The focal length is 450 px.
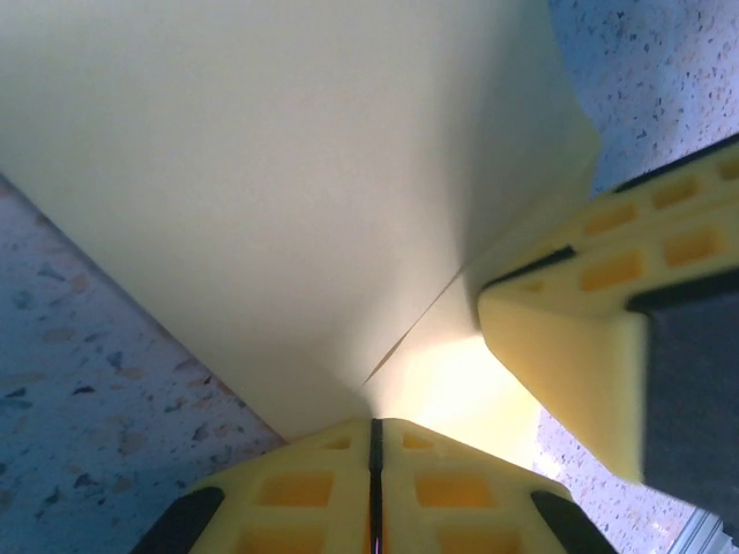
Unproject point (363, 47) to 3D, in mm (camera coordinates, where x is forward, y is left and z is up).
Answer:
(73, 1, 37)

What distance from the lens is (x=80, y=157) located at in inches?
2.19

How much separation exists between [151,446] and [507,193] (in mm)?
84

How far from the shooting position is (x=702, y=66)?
0.138 m

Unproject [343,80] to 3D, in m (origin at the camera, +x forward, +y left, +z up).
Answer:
(0.072, 0.004, 0.032)

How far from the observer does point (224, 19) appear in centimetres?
6.1

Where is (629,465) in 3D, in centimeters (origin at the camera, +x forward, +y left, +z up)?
(7.4, -4.3, -3.1)

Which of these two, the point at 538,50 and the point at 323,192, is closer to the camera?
the point at 323,192

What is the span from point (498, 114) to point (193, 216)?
0.065 meters

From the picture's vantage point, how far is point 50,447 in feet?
0.200

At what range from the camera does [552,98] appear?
102 mm

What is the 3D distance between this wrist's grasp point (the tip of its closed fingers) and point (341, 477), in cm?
2.8

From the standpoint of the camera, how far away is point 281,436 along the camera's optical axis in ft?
0.267

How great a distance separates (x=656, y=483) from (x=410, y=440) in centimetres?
4.1

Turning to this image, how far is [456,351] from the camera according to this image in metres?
0.101

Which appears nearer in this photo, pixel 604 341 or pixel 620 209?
pixel 604 341

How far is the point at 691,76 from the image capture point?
0.445 feet

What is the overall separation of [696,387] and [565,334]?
0.018 metres

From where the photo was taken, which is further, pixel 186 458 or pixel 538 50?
pixel 538 50

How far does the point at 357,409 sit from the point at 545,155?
2.82 inches

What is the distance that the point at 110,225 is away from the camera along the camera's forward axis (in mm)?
59

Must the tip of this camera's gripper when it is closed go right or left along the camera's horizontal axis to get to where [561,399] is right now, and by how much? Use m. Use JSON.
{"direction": "right", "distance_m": 0.034}

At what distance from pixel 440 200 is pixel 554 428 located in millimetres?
88

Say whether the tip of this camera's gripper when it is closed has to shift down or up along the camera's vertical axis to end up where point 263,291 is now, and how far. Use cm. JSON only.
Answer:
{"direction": "up", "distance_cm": 3.2}

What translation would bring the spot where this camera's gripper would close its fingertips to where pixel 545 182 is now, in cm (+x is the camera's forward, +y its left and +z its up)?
(1.4, -4.1, 5.7)
